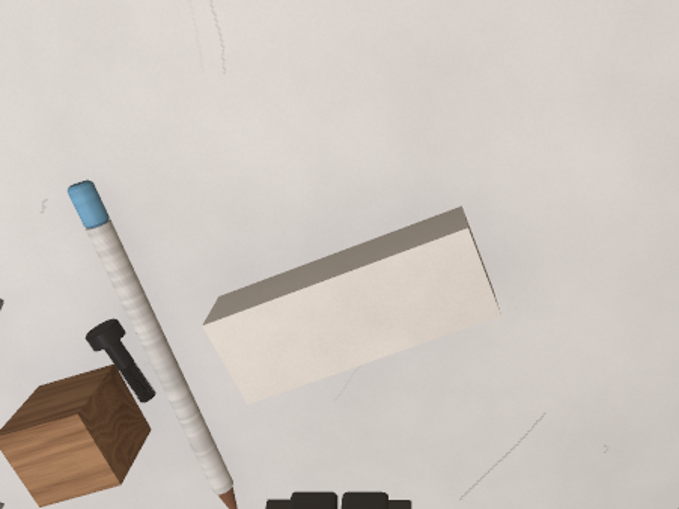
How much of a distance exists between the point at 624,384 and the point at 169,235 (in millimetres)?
166

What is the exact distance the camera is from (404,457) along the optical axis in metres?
0.25

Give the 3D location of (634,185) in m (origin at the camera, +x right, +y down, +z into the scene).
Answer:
(0.094, -0.022, 0.205)

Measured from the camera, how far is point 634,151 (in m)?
0.20

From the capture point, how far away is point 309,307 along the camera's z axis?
20.7cm

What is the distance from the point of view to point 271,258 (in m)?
0.22

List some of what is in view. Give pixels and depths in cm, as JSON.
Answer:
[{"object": "cube", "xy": [74, 435], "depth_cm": 22.1}, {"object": "block", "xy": [353, 307], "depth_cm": 20.6}, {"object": "pen", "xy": [152, 338], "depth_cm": 23.1}, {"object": "bolt", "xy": [121, 357], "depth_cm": 23.4}]

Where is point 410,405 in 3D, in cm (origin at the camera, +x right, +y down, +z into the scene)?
(2.6, 5.5, 24.2)

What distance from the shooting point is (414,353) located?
23.4cm

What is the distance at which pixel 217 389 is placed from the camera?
24.5 cm

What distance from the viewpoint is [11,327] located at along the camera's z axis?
0.24m

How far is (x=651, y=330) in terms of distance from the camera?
22.3 cm
